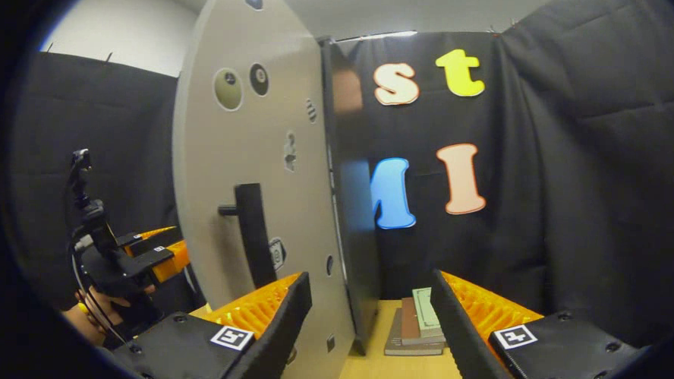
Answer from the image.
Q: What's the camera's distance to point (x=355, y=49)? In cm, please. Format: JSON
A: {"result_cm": 95.1}
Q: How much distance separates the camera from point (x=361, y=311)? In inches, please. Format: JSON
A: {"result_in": 19.1}
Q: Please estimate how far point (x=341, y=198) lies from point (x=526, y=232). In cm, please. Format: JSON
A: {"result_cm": 72.8}
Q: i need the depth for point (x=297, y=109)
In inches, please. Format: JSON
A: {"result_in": 13.7}
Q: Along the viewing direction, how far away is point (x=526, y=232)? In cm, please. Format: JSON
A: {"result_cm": 67.7}
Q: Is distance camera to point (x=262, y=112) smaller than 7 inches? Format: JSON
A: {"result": false}
